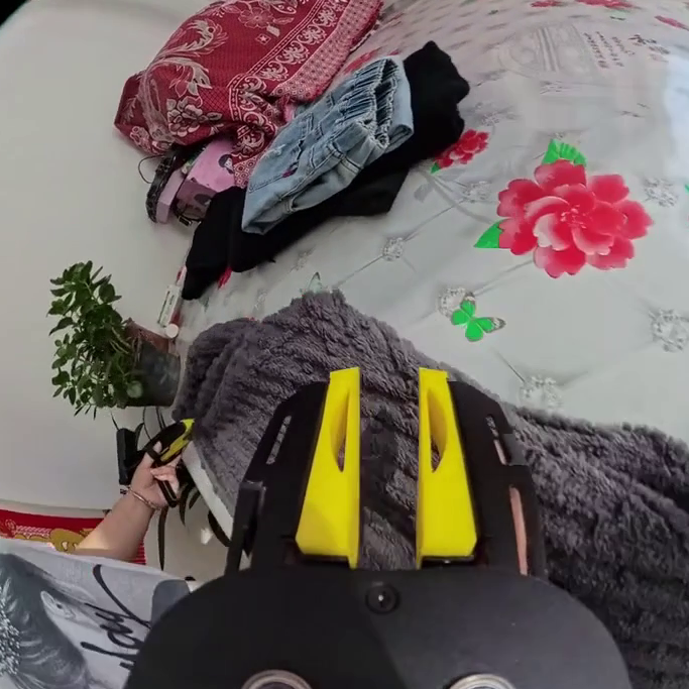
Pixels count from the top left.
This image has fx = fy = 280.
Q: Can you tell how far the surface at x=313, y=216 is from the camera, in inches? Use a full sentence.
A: Measured from the camera, the surface at x=313, y=216 is 19.7 inches away.
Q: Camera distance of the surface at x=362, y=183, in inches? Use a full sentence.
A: From where the picture was taken, the surface at x=362, y=183 is about 15.6 inches away.
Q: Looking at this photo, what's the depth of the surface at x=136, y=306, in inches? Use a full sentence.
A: From where the picture was taken, the surface at x=136, y=306 is about 43.6 inches away.
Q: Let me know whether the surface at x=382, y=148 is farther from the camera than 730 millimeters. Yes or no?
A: no
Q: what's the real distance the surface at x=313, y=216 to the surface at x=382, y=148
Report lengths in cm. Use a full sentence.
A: The distance separating the surface at x=313, y=216 and the surface at x=382, y=148 is roughly 18.9 centimeters.
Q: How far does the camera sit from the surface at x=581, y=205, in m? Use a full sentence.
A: In this image, the depth of the surface at x=581, y=205 is roughly 0.210 meters.
